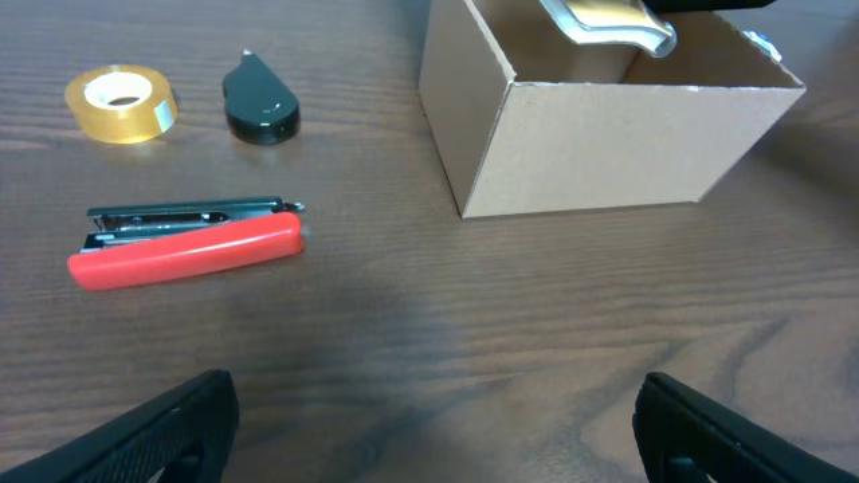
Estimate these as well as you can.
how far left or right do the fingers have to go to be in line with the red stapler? left: 132 mm
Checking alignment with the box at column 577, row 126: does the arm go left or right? right
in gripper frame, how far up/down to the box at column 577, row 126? up: 27 mm
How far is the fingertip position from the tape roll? roughly 285 mm
